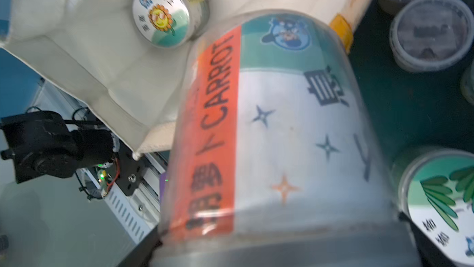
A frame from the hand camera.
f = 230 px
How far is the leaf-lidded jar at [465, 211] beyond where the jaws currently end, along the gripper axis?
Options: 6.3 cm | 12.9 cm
6.3 cm
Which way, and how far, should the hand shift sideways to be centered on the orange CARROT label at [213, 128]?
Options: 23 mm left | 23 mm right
23 mm left
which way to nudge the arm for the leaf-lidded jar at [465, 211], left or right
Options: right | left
right
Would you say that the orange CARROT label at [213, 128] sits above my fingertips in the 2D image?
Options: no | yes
yes
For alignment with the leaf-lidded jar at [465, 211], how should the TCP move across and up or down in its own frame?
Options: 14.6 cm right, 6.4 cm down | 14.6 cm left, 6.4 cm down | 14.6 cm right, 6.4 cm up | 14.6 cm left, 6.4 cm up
14.6 cm right, 6.4 cm down
